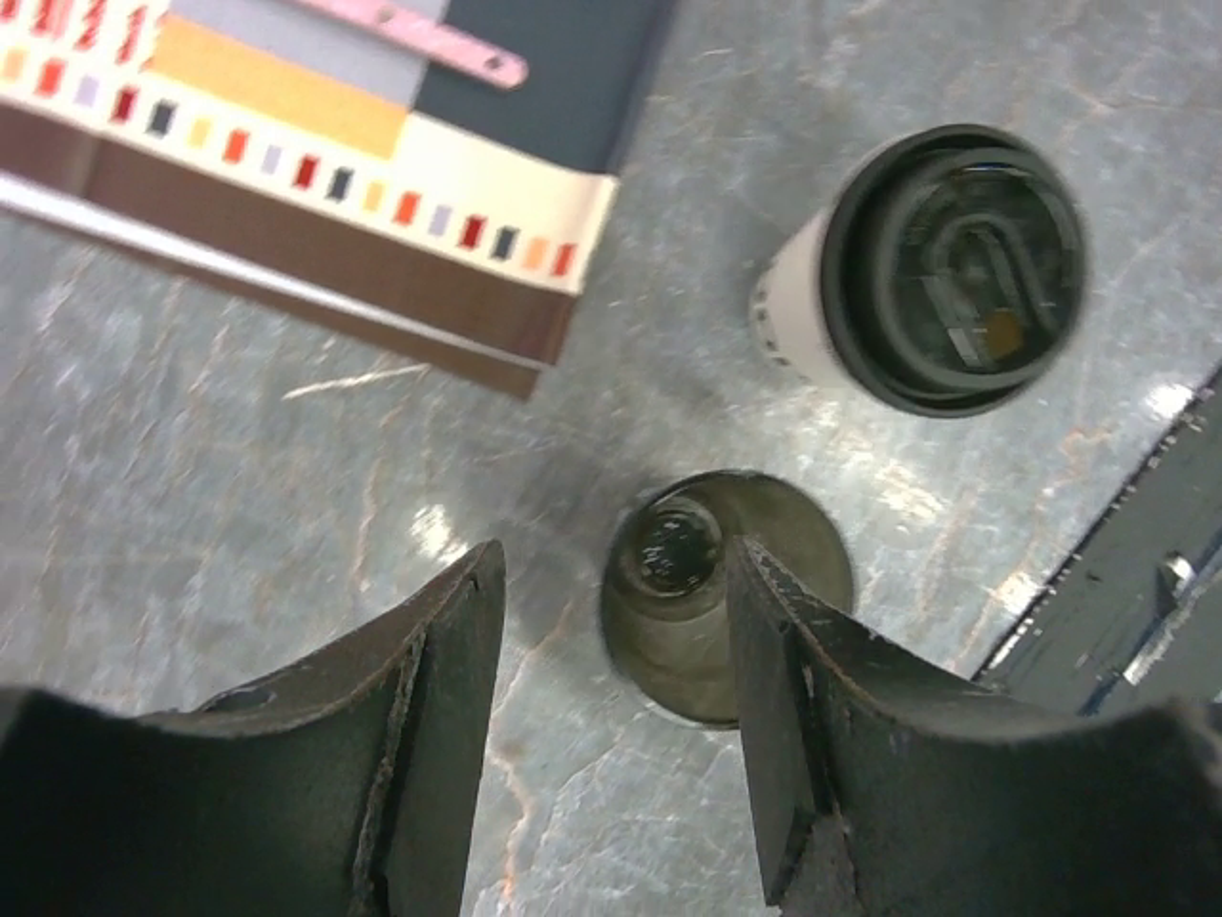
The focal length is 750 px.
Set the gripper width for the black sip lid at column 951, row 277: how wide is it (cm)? It's about 8.0 centimetres across.
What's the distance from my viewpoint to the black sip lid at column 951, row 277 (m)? About 0.220 metres from the camera.
